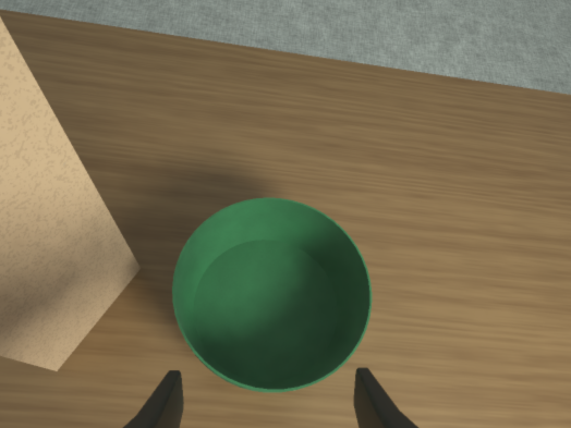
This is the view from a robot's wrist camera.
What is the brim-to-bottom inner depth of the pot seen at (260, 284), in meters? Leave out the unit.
0.046
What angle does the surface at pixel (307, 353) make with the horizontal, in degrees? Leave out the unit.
0
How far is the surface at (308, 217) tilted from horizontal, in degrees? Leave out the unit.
88
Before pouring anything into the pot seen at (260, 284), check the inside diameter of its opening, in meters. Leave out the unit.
0.108
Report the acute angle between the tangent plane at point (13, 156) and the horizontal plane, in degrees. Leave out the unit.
90
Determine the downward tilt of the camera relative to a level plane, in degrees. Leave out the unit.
61
